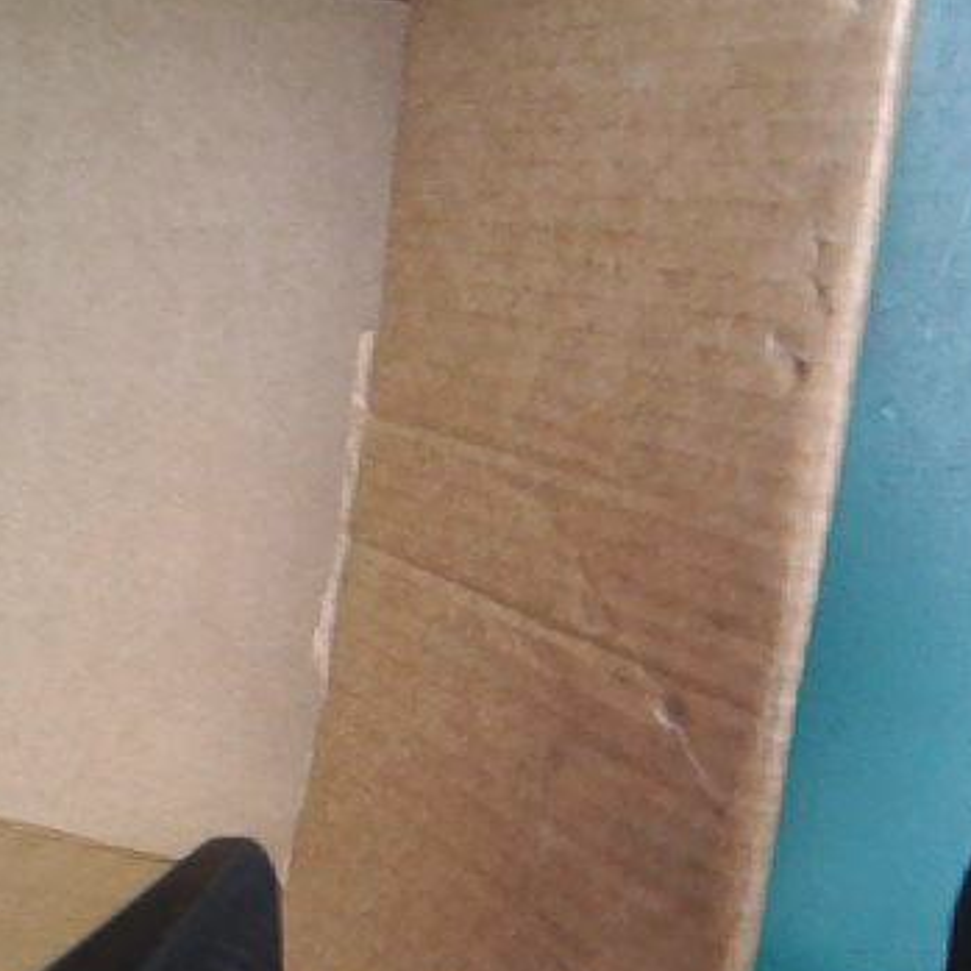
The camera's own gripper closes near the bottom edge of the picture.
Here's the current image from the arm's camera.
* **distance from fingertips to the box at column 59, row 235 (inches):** 8
